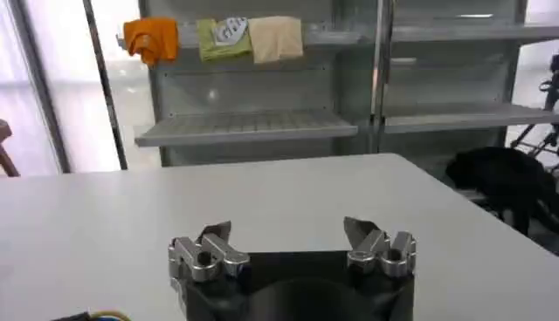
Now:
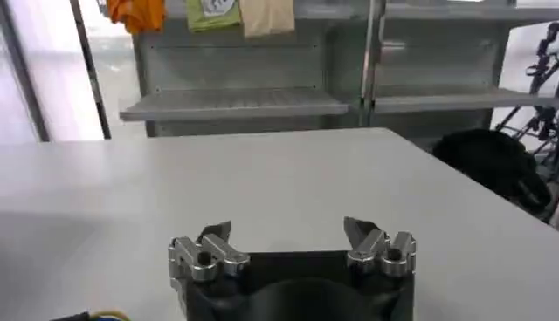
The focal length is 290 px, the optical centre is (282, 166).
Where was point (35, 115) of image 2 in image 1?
[56, 141]
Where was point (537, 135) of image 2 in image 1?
[555, 151]
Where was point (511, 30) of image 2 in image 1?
[521, 48]
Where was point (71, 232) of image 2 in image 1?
[86, 269]
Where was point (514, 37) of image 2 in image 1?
[525, 54]
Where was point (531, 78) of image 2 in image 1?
[545, 93]
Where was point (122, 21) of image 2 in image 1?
[139, 52]
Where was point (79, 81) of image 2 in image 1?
[97, 108]
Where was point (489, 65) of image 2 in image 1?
[500, 82]
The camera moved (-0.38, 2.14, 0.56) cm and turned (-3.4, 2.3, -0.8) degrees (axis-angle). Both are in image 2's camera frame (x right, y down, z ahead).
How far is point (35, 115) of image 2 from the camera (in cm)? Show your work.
Same point in image 1: (56, 141)
Lens distortion: small
Without the rotation = (56, 141) rotated by (3.4, -2.3, 0.8) degrees = (35, 119)
Shift in y = 119 - 115 = 4 px, too small to triangulate
Depth by eye ≈ 163.5 cm
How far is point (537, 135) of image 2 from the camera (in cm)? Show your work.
Same point in image 1: (555, 151)
Lens distortion: small
Without the rotation = (555, 151) rotated by (3.4, -2.3, 0.8) degrees = (535, 138)
Shift in y = 138 - 135 = 3 px, too small to triangulate
Depth by eye ≈ 163.8 cm
